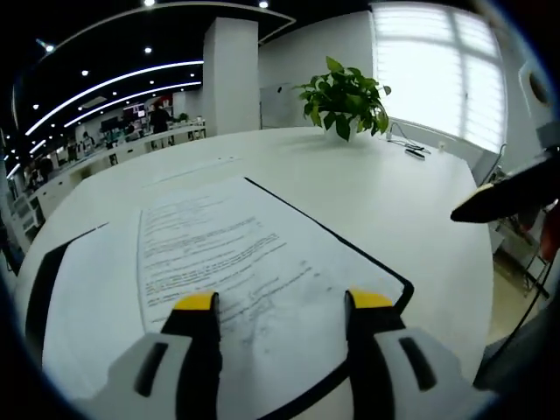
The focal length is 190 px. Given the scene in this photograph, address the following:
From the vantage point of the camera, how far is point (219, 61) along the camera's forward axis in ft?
6.193

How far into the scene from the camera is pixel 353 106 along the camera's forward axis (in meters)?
0.503

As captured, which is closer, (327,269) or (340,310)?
(340,310)

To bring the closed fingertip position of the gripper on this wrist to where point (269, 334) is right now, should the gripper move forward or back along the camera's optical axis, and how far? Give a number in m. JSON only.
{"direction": "back", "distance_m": 0.023}

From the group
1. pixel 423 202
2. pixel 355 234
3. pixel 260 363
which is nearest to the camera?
pixel 260 363

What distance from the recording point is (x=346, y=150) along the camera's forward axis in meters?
0.576

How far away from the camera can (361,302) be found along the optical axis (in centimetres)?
8.5

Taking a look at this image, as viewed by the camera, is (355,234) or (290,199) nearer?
(355,234)

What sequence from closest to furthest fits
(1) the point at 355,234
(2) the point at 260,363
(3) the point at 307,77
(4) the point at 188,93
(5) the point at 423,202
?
1. (2) the point at 260,363
2. (1) the point at 355,234
3. (5) the point at 423,202
4. (3) the point at 307,77
5. (4) the point at 188,93

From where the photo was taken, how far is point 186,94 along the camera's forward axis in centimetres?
504.5

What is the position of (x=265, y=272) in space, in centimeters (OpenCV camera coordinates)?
(-1.3, 4.9, 13.8)

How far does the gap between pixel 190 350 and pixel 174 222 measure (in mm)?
185

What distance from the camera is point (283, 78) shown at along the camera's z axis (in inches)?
109.30

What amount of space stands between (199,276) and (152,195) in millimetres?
253

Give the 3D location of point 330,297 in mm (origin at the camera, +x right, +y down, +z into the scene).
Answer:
(34, 61, 115)

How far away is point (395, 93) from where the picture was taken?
5.136 feet

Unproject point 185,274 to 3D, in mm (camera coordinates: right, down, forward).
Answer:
(-80, 54, 133)

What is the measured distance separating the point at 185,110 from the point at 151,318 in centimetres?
717.0

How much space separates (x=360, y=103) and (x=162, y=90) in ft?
23.178

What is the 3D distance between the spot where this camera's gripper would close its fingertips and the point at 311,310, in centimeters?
2.0

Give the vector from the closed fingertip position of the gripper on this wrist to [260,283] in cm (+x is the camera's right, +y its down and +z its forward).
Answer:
(-1.9, -0.3, 1.3)

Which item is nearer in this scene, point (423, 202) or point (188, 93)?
point (423, 202)

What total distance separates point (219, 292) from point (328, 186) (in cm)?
24.6

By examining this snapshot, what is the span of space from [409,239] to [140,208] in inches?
15.81

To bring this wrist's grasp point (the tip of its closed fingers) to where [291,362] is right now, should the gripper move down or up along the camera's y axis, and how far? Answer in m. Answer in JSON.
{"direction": "down", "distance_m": 0.026}

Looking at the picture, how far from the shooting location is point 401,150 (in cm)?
68.4

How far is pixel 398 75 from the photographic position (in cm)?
140.8
